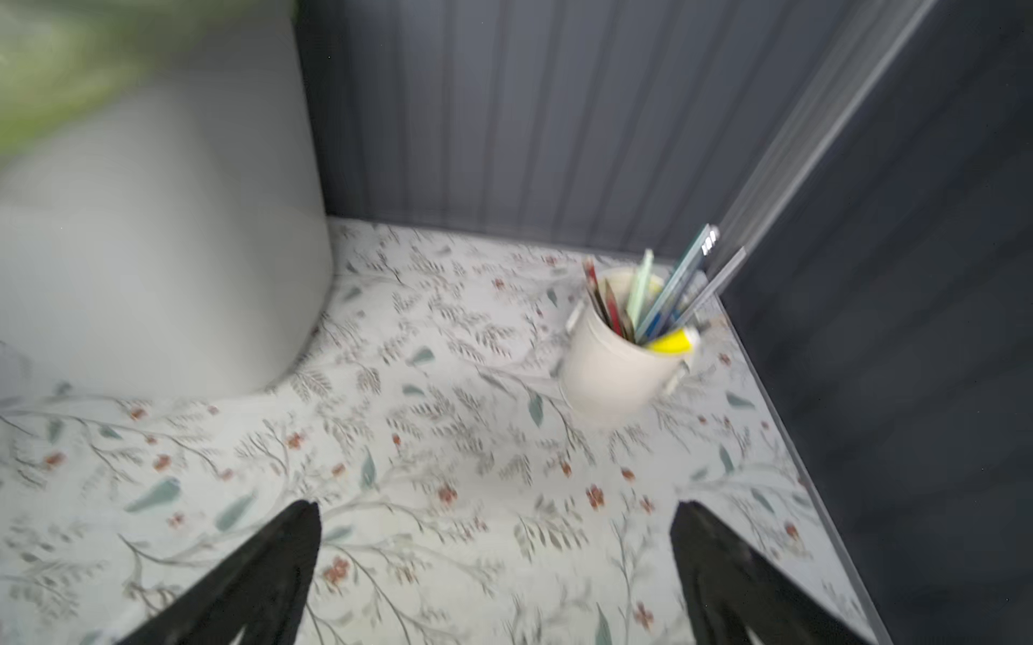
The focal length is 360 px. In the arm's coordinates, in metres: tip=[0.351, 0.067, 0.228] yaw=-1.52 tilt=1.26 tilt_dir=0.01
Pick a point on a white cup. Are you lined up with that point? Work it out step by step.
White cup: at (615, 374)
Going straight down, the gripper lands at: (453, 634)
Error right in the image ~ 0.119 m
Error up in the image ~ 0.150 m
Image right, in the arm's axes = (cos(yaw), sin(yaw)) = (cos(-1.52), sin(-1.52)) = (0.051, -0.999)
Image up, in the arm's axes = (-sin(yaw), cos(yaw)) = (0.999, 0.051)
Move = error right * image right + error up * image up = 0.119 * (0.051, -0.999) + 0.150 * (0.999, 0.051) = (0.156, -0.111) m
Target = tip + move = (0.351, 0.067) + (0.156, -0.111) = (0.507, -0.044) m
Distance to move = sqrt(0.156**2 + (-0.111)**2) = 0.191 m
Lined up (within 0.02 m)? 0.191 >= 0.02, so no
